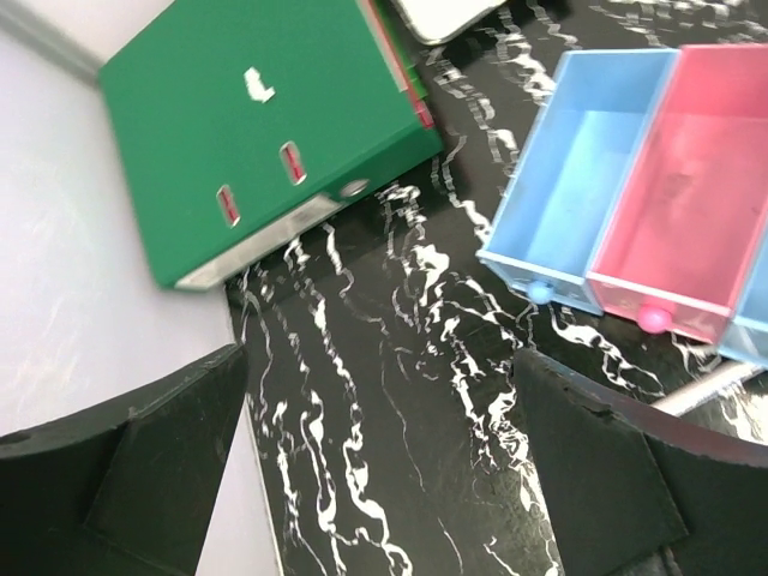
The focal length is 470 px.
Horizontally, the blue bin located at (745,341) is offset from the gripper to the right.
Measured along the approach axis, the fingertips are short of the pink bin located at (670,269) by 14.5 cm.
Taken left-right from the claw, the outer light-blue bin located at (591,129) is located 17.0 cm to the right.
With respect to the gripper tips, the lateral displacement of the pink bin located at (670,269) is 20.3 cm to the right.
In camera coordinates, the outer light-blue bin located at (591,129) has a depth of 38.4 cm.
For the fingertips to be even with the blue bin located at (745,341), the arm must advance 6.5 cm.
